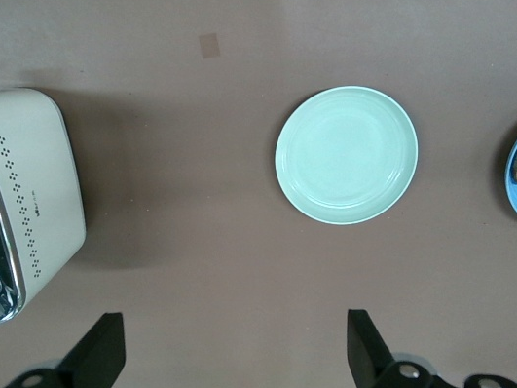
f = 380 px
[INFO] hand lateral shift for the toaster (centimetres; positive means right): -25.3
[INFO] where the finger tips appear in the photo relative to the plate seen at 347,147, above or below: below
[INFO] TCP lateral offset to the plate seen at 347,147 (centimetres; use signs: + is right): 13.1
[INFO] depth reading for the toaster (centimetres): 40.0
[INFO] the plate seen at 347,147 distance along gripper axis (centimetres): 38.1
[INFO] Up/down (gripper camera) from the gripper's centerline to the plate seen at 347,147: up
